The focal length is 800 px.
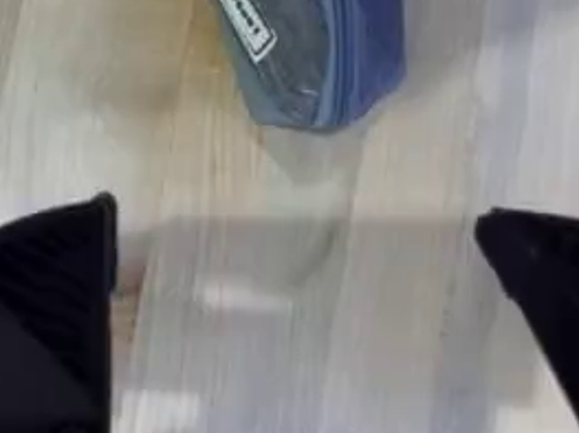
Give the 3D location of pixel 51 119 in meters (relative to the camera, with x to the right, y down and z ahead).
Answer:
(-0.120, -0.049, 0.394)

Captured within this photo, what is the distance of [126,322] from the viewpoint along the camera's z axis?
38.4 cm

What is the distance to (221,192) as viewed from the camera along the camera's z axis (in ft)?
1.282

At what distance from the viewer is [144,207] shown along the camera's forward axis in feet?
1.278

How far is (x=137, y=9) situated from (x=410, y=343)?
208 millimetres

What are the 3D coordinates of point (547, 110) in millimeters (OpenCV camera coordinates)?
(114, -49, 397)

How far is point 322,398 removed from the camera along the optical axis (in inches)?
15.03

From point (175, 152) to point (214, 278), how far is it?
0.064 metres

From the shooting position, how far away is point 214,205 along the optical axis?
390 mm

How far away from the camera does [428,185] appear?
1.288 feet

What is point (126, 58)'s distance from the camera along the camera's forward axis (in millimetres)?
397

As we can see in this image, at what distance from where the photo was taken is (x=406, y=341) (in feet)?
1.263

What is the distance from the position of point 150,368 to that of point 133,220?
0.071 metres

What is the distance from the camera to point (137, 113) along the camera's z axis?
15.52 inches

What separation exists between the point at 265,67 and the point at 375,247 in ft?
0.325

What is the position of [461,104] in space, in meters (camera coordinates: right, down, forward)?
(0.078, -0.053, 0.397)

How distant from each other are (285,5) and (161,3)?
9.6 cm

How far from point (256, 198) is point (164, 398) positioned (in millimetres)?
105
